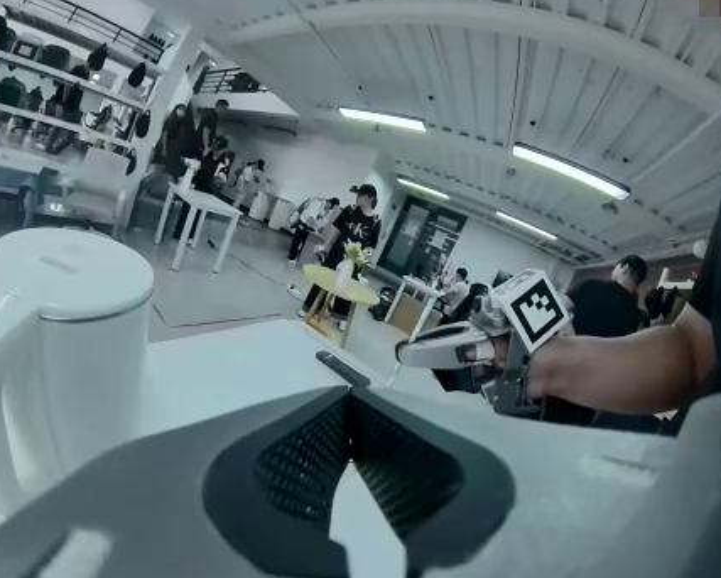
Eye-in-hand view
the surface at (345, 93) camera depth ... 10.0 feet
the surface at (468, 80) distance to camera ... 6.2 feet
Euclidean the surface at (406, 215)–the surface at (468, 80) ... 9.3 feet
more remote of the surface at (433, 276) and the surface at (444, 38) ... The surface at (433, 276)
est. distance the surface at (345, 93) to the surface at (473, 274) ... 12.2 feet
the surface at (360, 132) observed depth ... 13.3 feet
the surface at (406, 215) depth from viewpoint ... 15.2 feet
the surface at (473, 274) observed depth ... 14.9 feet
